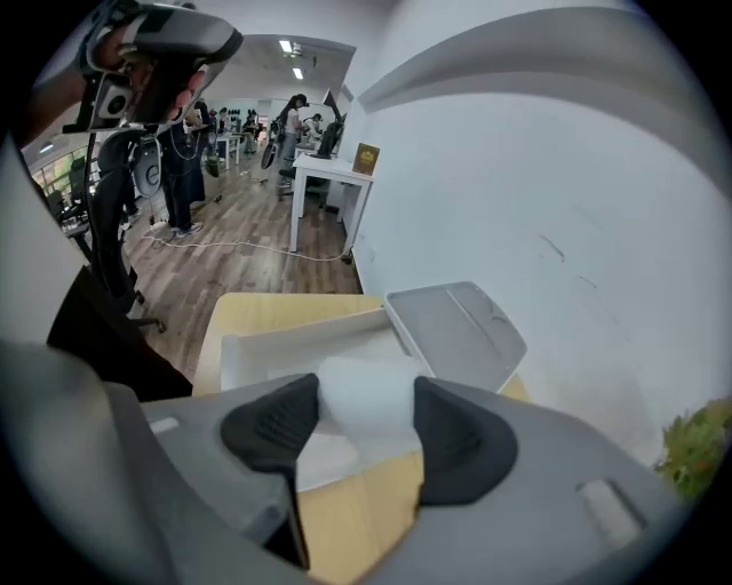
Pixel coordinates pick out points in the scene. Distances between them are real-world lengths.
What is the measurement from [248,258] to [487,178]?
1.793 m

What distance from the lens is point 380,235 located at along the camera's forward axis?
45.61 inches

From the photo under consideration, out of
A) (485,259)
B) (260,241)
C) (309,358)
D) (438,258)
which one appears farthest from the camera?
(260,241)

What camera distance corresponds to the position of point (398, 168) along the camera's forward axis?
0.944m

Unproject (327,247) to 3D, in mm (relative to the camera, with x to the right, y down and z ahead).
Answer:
(-432, -500, 1904)

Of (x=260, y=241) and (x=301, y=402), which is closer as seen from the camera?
(x=301, y=402)

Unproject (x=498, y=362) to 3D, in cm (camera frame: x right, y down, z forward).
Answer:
(21.8, 11.8, 23.2)

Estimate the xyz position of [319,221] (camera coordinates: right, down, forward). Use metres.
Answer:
(-0.642, -0.981, 2.270)

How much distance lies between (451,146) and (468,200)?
0.284m

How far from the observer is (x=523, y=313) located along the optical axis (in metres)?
0.332

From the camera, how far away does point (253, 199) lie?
2.225 metres

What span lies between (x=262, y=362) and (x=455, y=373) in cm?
28.3

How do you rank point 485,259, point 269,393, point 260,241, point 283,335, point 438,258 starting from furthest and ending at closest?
point 260,241 → point 438,258 → point 485,259 → point 283,335 → point 269,393

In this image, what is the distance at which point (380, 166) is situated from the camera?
1220mm

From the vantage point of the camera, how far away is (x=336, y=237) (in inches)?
83.17

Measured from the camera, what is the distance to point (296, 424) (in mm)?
72

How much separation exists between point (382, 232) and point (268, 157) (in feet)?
8.629

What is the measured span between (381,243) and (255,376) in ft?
3.498

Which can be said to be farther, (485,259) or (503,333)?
(485,259)

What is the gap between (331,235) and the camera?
2095 millimetres

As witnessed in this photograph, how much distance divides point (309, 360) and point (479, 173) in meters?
0.699

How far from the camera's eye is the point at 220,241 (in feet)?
4.743

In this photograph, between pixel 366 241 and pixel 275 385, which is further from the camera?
pixel 366 241
